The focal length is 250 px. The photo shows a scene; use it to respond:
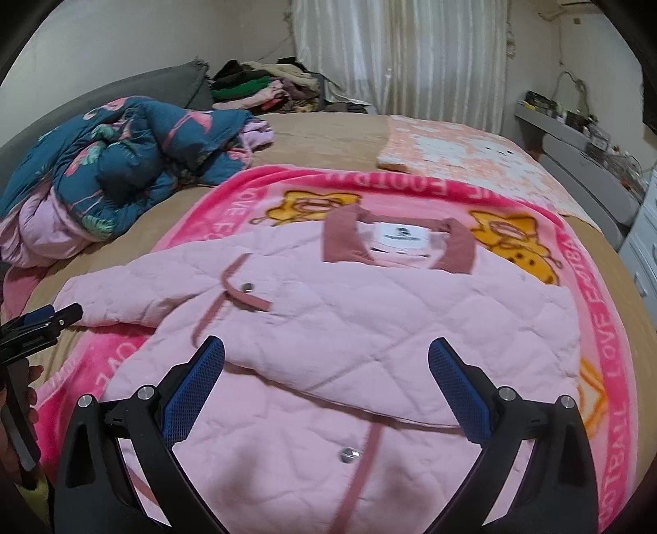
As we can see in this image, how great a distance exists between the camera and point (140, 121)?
19.45 inches

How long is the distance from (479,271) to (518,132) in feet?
9.06

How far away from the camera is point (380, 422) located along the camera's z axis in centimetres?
18.9

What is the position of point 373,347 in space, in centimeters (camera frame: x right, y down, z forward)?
(4.2, 6.9, 21.5)

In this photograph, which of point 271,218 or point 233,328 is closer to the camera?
point 233,328

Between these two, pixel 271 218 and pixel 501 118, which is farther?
pixel 501 118

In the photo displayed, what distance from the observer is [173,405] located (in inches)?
2.44

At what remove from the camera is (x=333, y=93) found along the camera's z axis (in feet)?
6.83

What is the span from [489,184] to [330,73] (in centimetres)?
224.9

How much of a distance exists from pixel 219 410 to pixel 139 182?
723mm

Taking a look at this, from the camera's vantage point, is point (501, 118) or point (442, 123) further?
point (501, 118)

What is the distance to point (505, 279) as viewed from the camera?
0.938 feet

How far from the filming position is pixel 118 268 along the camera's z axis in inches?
15.50

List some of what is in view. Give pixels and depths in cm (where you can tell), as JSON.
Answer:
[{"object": "bright pink cartoon blanket", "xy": [595, 328]}, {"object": "grey shelf", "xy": [575, 135]}, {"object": "dusty-rose collar", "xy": [348, 242], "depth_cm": 34.4}, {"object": "peach patterned cloth", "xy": [459, 156], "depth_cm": 74.5}, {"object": "pale pink quilted jacket", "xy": [361, 324], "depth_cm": 23.1}]

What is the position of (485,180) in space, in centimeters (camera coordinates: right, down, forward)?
(45.7, -25.6, 58.9)

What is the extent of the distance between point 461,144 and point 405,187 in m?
0.66

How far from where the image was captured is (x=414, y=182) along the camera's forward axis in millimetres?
493

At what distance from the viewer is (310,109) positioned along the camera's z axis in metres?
1.96
